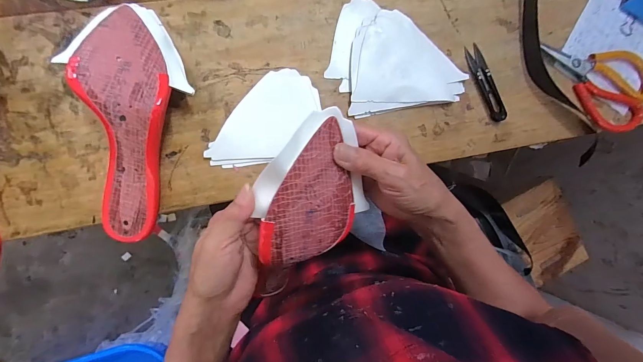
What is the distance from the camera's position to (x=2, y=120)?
12.87 inches

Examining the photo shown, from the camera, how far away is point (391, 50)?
37.4cm

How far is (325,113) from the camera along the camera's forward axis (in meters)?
0.258

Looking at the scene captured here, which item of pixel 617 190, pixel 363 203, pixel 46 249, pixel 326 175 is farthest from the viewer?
pixel 46 249

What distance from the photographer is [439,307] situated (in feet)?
0.745

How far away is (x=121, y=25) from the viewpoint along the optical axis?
1.042 ft

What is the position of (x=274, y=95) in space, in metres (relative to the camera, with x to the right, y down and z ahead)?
(-0.055, -0.101, 0.357)

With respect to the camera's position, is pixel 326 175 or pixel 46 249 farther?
pixel 46 249

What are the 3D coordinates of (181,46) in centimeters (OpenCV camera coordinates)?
(-16.2, -15.5, 35.0)

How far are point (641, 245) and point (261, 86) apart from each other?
895 mm

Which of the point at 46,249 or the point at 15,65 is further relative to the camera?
the point at 46,249

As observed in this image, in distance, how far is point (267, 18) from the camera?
1.189 ft

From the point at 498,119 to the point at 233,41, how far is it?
350mm

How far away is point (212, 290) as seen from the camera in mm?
254

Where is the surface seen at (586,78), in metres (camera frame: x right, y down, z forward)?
(0.367, -0.142, 0.417)

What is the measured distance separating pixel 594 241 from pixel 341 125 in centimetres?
95.4

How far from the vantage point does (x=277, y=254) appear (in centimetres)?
26.3

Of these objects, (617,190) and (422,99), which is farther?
(617,190)

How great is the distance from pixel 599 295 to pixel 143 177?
1.085 m

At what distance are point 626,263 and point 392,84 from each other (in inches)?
32.61

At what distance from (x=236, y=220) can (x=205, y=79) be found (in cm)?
19.1

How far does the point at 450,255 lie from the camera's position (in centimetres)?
31.0

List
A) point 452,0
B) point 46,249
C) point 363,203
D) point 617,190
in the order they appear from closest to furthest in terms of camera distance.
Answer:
point 363,203 < point 452,0 < point 617,190 < point 46,249
